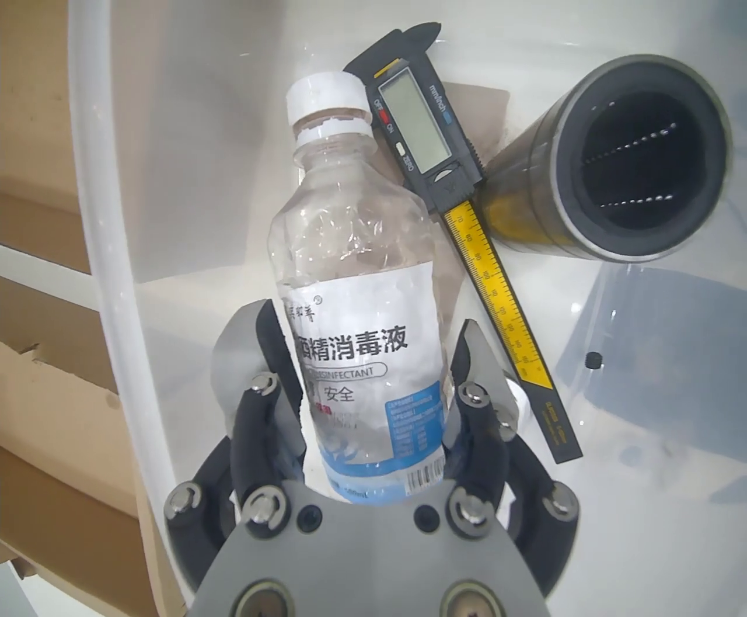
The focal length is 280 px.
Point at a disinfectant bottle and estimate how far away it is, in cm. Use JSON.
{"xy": [350, 232], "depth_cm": 8.6}
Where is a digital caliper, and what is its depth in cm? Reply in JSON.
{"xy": [443, 192], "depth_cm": 12.1}
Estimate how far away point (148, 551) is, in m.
0.146
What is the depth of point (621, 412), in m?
0.152
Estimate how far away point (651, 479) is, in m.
0.160
